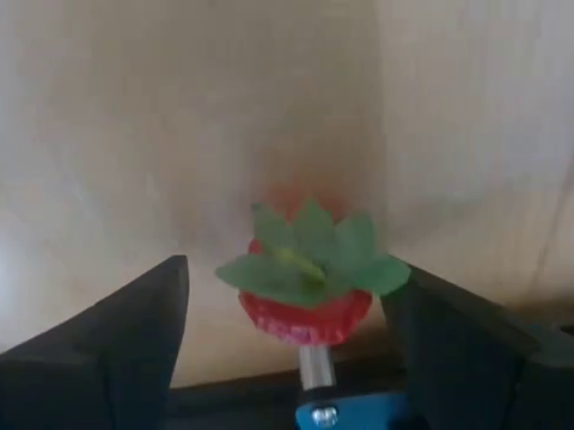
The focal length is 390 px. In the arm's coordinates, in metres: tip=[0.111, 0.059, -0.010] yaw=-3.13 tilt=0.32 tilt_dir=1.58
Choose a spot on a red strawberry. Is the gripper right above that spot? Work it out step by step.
Red strawberry: pixel (303, 287)
Where the gripper would land: (291, 280)
Error right in the image ≈ 0.001 m
Error up in the image ≈ 0.011 m
Image right, in the arm's axes = (cos(yaw), sin(yaw)) = (cos(-3.13), sin(-3.13)) = (-1.000, -0.012)
Image up, in the arm's axes = (-sin(yaw), cos(yaw)) = (0.012, -1.000)
Move = error right * image right + error up * image up = 0.001 * (-1.000, -0.012) + 0.011 * (0.012, -1.000) = (-0.001, -0.011) m
New position = tip + move = (0.111, 0.059) + (-0.001, -0.011) = (0.110, 0.048) m
Distance to move = sqrt((-0.001)^2 + (-0.011)^2) = 0.011 m
Lined up (within 0.02 m)? 0.011 < 0.02, so yes
